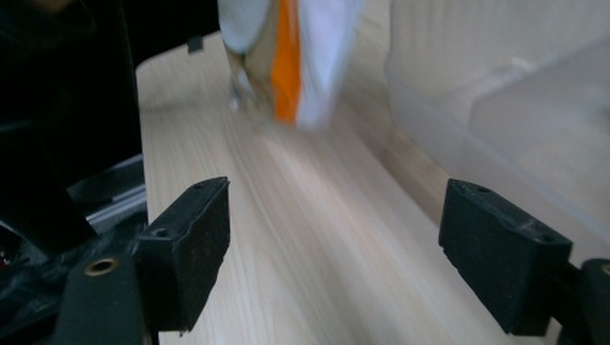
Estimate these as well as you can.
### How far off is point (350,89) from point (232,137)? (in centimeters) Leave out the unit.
11.7

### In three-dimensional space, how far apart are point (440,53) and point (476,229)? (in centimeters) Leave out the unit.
19.8

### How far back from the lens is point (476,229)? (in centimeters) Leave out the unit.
8.0

